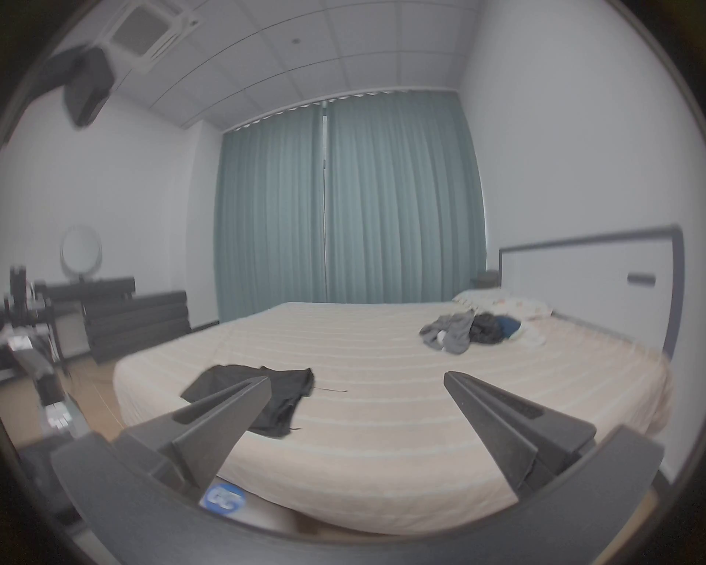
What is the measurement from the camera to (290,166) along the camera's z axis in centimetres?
197.3

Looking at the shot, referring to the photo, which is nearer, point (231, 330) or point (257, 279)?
point (231, 330)

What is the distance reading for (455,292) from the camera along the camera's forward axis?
1.827 meters

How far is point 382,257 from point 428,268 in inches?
18.81

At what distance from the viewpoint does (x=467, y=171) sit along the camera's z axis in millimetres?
1656

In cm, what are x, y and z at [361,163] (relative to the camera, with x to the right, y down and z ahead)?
(8.9, -128.9, 184.1)

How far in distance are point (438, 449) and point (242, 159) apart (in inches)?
124.06

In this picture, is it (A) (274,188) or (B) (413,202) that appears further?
(A) (274,188)

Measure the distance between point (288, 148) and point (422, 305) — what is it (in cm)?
230.6

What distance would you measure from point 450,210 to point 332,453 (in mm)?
2075

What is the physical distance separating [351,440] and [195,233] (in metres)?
2.727

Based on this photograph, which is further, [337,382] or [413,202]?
[413,202]

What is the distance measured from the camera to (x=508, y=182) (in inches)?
47.03

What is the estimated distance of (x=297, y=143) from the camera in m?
1.935

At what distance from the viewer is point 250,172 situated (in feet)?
6.797

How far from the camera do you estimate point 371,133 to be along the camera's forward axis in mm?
1793

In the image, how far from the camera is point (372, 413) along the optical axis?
366 millimetres

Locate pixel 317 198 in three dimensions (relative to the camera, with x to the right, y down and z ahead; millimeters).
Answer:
(-381, -925, 1948)

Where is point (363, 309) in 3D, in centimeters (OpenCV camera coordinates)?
(8.3, 19.5, 144.3)

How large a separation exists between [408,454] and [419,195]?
2.015 metres

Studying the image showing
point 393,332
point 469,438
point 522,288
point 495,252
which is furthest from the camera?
point 495,252

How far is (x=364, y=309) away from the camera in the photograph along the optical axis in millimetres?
1443

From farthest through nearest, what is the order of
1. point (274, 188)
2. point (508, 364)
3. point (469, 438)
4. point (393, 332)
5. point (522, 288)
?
point (274, 188) → point (522, 288) → point (393, 332) → point (508, 364) → point (469, 438)
